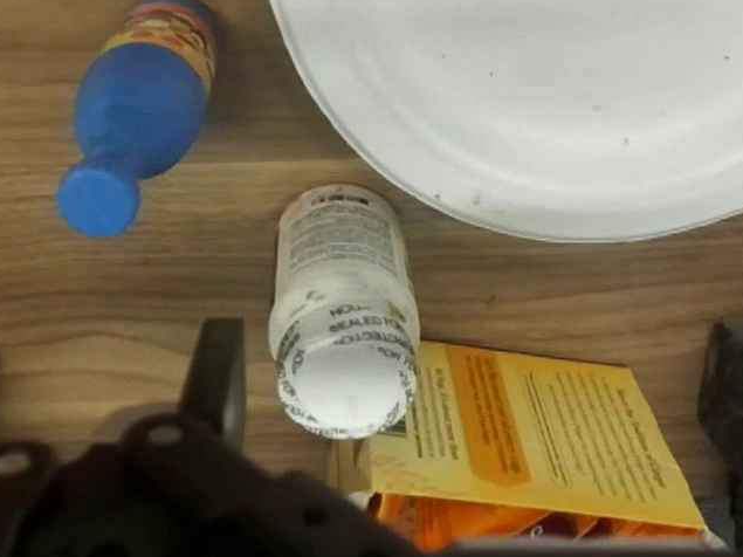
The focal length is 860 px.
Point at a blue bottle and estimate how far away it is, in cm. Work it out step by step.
Location: (142, 104)
Edges: (74, 99), (201, 131)
Size in pixels = sqrt((201 - 74)^2 + (131 - 99)^2) = 131 px
Real size ≈ 3.2 cm
Distance from the camera = focal length * real size / size in pixels = 860 * 3.2 / 131 = 21.0 cm
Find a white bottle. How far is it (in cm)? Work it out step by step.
Location: (342, 320)
Edges: (270, 311), (418, 311)
Size in pixels = 418 - 270 = 148 px
Real size ≈ 4.3 cm
Distance from the camera = focal length * real size / size in pixels = 860 * 4.3 / 148 = 25.0 cm
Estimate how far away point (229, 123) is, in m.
0.291
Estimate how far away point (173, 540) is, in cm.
11.0
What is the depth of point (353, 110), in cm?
26.7
